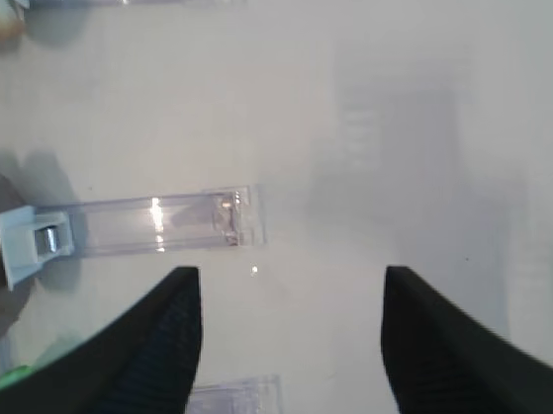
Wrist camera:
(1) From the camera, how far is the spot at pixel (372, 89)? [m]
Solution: approx. 0.294m
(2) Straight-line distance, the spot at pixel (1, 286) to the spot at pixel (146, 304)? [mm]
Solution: approx. 206mm
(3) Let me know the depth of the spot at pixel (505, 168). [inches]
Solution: approx. 11.9in
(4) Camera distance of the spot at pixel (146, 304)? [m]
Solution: approx. 0.097m
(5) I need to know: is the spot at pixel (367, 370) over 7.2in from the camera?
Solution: yes
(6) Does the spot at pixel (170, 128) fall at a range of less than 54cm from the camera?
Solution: yes
